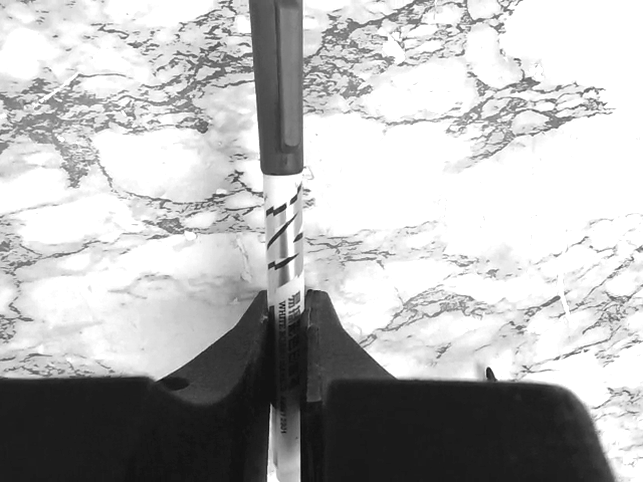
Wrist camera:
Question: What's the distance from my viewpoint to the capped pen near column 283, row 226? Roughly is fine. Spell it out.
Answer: one hundred eleven millimetres

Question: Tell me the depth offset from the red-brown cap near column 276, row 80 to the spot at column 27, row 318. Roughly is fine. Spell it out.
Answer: thirty-seven millimetres

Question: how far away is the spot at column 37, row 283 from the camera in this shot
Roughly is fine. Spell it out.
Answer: one hundred thirty-four millimetres

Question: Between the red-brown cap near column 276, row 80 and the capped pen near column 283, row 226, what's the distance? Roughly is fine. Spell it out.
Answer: thirty-five millimetres

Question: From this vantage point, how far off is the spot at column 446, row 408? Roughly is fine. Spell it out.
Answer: thirty-two millimetres

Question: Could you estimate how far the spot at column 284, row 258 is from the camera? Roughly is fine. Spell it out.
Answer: one hundred thirteen millimetres

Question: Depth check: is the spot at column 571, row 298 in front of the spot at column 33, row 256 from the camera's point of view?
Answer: no

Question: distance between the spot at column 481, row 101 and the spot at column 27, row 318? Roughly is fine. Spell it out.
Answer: one hundred sixty-nine millimetres

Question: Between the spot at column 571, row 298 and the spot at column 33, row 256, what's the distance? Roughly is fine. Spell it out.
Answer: two hundred millimetres

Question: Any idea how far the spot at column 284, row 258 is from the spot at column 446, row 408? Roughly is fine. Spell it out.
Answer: eighty-three millimetres

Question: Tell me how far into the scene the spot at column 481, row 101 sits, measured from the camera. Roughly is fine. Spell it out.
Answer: one hundred fifty-six millimetres

